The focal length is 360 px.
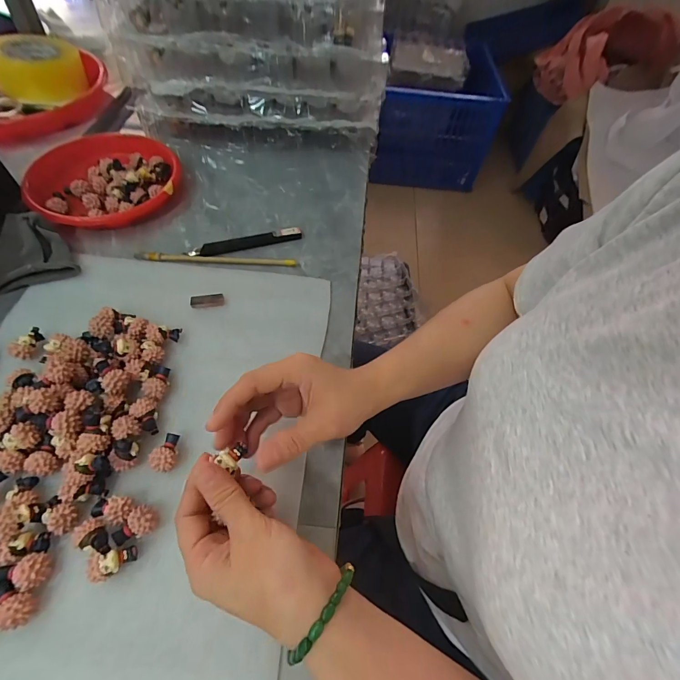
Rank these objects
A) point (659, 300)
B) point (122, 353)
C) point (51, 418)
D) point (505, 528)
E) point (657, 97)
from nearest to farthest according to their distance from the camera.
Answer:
point (659, 300)
point (505, 528)
point (51, 418)
point (122, 353)
point (657, 97)

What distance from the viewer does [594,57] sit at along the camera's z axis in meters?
1.491

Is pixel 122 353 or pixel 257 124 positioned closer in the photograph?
pixel 122 353

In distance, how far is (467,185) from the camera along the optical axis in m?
1.930

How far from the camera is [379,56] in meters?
0.466

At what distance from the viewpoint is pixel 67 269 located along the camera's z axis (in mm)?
389

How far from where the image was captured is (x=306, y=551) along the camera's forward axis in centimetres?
20.7

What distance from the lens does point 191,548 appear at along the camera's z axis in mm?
214

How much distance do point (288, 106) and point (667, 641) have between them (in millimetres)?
619

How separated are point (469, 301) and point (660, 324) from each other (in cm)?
19.0

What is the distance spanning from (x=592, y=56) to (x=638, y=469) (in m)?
2.027

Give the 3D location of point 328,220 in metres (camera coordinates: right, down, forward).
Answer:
(-0.015, -0.159, 0.479)

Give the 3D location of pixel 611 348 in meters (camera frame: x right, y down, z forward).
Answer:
(0.137, 0.004, 0.182)

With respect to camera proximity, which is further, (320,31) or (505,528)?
(320,31)

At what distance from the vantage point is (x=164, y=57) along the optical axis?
0.484 metres

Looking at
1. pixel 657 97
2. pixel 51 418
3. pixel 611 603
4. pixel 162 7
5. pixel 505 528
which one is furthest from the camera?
pixel 657 97

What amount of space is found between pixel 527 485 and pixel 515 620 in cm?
6.4

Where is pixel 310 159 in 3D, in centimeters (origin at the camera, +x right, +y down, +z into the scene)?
(-4.6, -28.2, 56.2)

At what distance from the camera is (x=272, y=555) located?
0.646ft

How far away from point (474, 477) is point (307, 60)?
52.9 centimetres

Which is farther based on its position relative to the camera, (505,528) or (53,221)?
(53,221)

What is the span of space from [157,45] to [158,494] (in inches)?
21.60

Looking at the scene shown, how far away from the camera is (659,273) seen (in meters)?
0.182
